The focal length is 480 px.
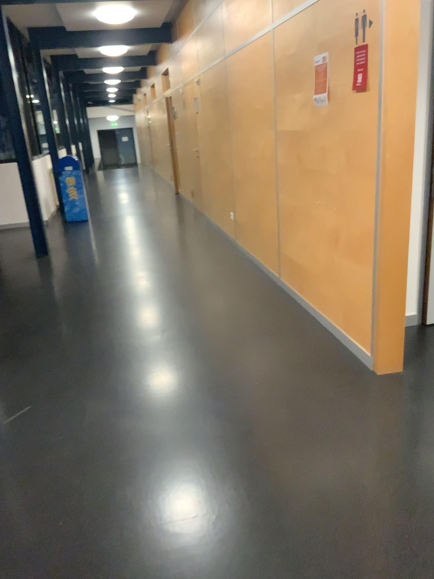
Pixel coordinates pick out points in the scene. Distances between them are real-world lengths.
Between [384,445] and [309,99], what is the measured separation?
2.12 meters

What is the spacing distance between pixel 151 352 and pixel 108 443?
0.97m

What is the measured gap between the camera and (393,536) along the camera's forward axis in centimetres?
168

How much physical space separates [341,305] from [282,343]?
465 millimetres

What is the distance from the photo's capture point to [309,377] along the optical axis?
2.76 m

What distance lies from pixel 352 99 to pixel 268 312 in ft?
5.70

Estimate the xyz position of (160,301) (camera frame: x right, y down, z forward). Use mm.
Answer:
(-480, 153, 4180)

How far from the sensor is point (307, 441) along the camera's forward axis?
2.21m

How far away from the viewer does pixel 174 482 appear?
6.64ft

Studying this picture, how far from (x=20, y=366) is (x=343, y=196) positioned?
231cm

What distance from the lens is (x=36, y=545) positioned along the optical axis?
5.77ft

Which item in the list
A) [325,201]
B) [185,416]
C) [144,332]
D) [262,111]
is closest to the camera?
[185,416]

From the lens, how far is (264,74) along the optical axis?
153 inches

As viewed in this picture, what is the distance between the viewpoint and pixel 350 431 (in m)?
2.26

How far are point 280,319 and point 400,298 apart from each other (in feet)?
3.88

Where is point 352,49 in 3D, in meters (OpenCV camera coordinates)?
(0.70, -1.20, 2.48)

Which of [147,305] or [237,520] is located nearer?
[237,520]

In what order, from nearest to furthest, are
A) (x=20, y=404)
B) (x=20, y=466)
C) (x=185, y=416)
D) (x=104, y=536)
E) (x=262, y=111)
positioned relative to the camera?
(x=104, y=536) < (x=20, y=466) < (x=185, y=416) < (x=20, y=404) < (x=262, y=111)

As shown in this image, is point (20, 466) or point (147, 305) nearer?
point (20, 466)

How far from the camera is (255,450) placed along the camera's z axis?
218cm

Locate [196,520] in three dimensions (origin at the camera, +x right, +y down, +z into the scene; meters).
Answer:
(-0.07, 0.89, 1.82)

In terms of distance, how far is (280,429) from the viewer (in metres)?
2.31

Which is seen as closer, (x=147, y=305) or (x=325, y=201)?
(x=325, y=201)
